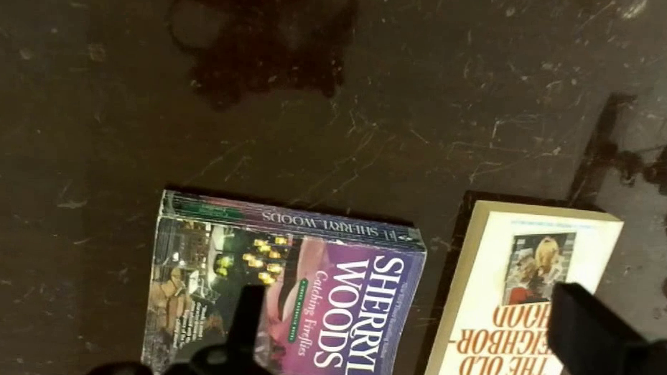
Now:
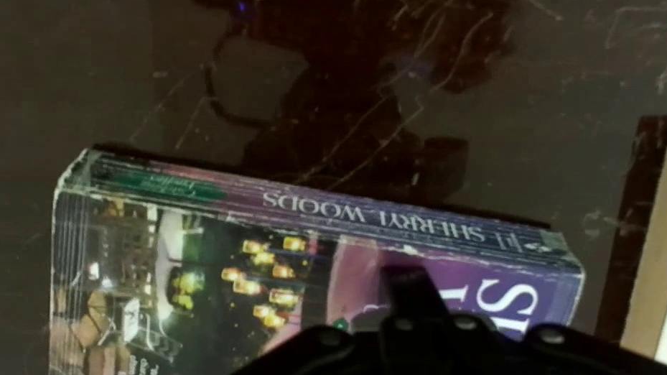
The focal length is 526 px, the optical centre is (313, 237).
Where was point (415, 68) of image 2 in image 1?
[355, 156]
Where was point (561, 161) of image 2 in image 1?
[421, 210]
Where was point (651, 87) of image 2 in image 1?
[467, 179]
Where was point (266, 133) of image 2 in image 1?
[274, 178]
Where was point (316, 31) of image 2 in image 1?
[309, 132]
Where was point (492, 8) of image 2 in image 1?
[395, 134]
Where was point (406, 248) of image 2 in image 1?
[337, 241]
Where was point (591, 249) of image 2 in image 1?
[433, 256]
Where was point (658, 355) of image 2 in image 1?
[459, 314]
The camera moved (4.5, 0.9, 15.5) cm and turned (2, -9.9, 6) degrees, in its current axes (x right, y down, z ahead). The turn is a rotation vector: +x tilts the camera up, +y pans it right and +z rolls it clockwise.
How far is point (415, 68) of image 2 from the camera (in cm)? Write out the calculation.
Match in image 1: (355, 156)
Lens distortion: small
With the camera's turn undone = (355, 156) rotated by (-2, 9.9, -6) degrees = (440, 164)
Shift in y = 164 - 68 = 96 px
Pixels from centre = 164 - 237 = -73 px
Depth = (focal length * move down - pixels from centre * move ahead) / shift = (526 * 0.9 - (-73) * 15.5) / 96 = (473.4 - (-1131.5)) / 96 = 1604.9 / 96 = 16.7 cm
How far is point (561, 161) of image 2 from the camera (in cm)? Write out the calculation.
Match in image 1: (421, 210)
Lens distortion: small
With the camera's turn undone = (421, 210) rotated by (-2, 9.9, -6) degrees = (517, 211)
Shift in y = 211 - 161 = 50 px
Pixels from centre = 211 - 237 = -26 px
Depth = (focal length * move down - pixels from centre * move ahead) / shift = (526 * 0.9 - (-26) * 15.5) / 50 = (473.4 - (-403)) / 50 = 876.4 / 50 = 17.5 cm
